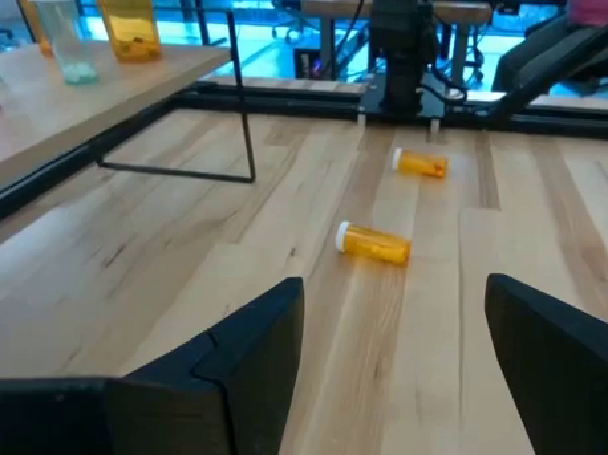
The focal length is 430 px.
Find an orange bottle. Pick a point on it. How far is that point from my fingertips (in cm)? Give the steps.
Where the fingertips would meet: at (394, 295), depth ≈ 11.0 cm
Orange bottle: at (125, 15), depth ≈ 34.6 cm
Forward = object depth - fingertip depth = 34.6 - 11.0 = 23.6 cm
Right of the fingertips ≈ -19.6 cm
Down from the fingertips ≈ -18.6 cm
Distance = √(forward² + right² + down²) = √(23.6² + (-19.6)² + (-18.6)²) = 35.9 cm
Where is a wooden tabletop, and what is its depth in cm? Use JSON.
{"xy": [165, 264], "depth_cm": 37.1}
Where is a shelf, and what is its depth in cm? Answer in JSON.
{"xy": [72, 117], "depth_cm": 25.8}
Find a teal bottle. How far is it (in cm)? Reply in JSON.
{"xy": [59, 31], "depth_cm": 29.6}
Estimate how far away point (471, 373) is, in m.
0.282
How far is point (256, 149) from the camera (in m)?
0.568
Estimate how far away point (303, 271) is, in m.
0.366
